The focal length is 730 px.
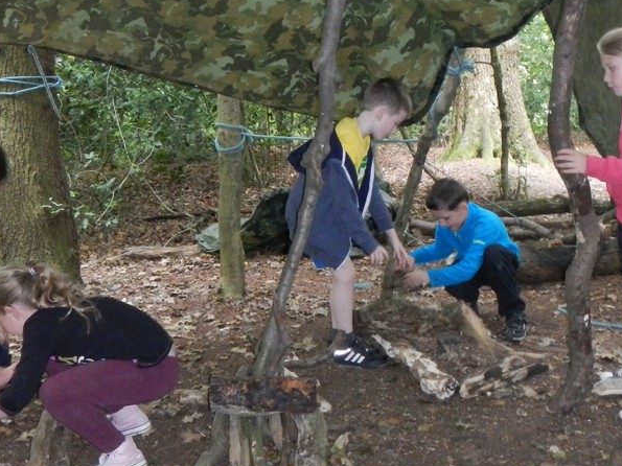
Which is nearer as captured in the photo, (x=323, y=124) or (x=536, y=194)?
(x=323, y=124)

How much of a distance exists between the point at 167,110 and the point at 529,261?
500 cm

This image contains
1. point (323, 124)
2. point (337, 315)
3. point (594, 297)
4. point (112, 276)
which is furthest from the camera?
point (112, 276)

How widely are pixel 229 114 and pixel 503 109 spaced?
369cm

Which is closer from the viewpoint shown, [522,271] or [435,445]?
[435,445]

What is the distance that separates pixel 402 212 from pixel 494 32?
5.07ft

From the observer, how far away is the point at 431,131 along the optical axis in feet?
15.3

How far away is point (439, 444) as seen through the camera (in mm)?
3292

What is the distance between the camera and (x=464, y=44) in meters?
4.03

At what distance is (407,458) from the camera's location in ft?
10.5

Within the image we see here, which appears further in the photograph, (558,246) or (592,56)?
(558,246)

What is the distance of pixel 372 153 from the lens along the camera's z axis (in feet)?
13.0

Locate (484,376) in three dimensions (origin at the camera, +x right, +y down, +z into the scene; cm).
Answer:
(88, 72, 374)

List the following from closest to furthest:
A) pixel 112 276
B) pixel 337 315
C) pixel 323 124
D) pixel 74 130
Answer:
pixel 323 124, pixel 337 315, pixel 112 276, pixel 74 130

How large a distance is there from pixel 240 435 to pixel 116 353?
653mm

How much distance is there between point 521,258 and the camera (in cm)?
592

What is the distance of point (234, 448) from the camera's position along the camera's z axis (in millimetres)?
3247

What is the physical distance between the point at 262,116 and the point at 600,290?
5.87 m

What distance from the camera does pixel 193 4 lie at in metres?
3.65

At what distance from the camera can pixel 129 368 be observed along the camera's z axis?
320 centimetres

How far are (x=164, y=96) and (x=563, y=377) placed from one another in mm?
6402

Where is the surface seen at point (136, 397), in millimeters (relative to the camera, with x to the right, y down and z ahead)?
(-758, 713, 3249)

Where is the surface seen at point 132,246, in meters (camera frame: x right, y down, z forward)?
(-1.95, 0.14, 8.07)
